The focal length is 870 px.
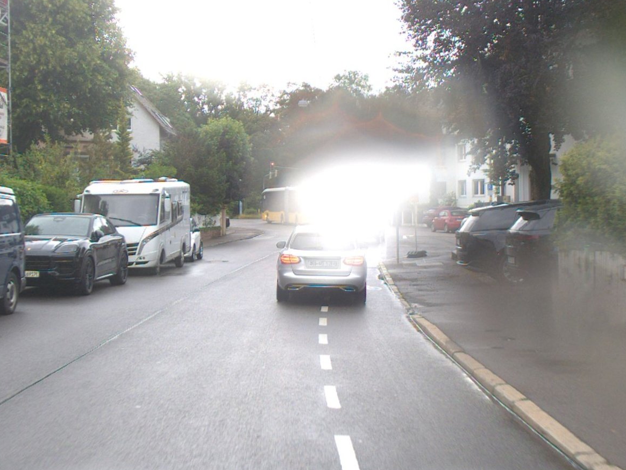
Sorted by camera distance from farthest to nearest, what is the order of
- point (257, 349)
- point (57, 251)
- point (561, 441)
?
point (57, 251)
point (257, 349)
point (561, 441)

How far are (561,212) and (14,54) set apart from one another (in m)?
32.9

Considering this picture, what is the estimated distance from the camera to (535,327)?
490 inches

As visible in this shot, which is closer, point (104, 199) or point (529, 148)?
point (529, 148)

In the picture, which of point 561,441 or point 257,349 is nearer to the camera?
point 561,441

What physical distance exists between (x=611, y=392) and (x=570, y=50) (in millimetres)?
16175

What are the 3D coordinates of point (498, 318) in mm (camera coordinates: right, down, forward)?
(2831, 1212, 13414)

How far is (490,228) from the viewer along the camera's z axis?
793 inches

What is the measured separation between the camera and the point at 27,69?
131 feet

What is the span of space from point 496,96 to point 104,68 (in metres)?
28.0

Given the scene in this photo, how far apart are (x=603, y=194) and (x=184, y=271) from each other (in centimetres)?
1493

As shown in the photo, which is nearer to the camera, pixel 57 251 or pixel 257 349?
pixel 257 349

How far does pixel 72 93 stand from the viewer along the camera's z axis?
4138 cm

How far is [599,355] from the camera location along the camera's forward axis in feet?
31.8

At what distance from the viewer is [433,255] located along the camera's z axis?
32937 mm

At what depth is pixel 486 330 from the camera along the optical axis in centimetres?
1202

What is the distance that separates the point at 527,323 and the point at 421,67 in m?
10.9

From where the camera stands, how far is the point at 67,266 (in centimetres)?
1726

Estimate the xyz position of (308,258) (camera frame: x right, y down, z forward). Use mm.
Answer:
(-92, 404, 16015)

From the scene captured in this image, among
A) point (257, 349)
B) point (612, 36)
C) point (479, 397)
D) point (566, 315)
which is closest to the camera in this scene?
point (479, 397)

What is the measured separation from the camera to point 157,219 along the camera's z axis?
2667 centimetres

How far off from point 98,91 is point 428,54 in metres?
24.2

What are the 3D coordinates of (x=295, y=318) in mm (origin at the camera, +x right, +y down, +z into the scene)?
(-291, 1300, 14174)
